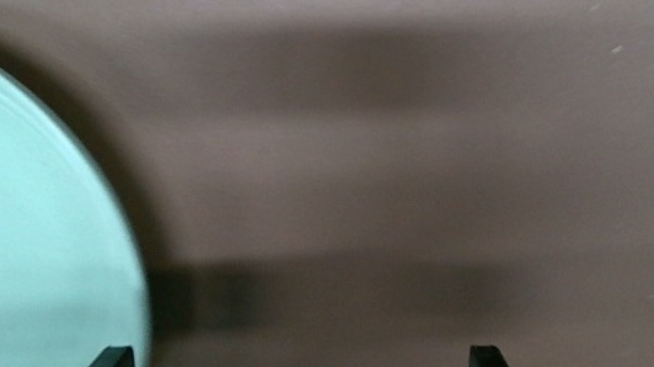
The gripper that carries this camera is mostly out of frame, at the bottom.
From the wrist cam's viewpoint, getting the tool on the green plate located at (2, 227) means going up.
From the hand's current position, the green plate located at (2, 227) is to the left.
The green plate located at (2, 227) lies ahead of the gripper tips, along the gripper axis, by 34 mm.
